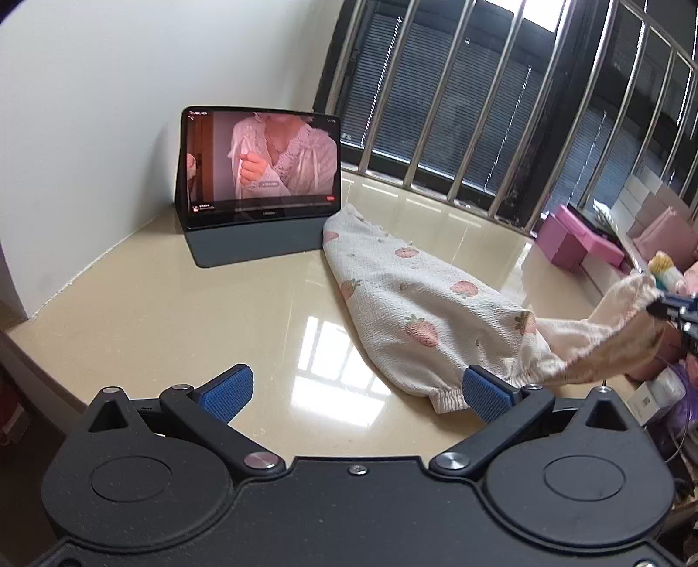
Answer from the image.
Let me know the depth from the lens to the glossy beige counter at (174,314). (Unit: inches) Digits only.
11.7

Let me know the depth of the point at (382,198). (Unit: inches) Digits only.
28.6

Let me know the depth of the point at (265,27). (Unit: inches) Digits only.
17.8

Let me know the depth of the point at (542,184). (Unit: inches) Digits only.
30.9

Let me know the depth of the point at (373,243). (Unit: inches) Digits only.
18.7

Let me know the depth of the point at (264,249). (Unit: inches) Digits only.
17.0

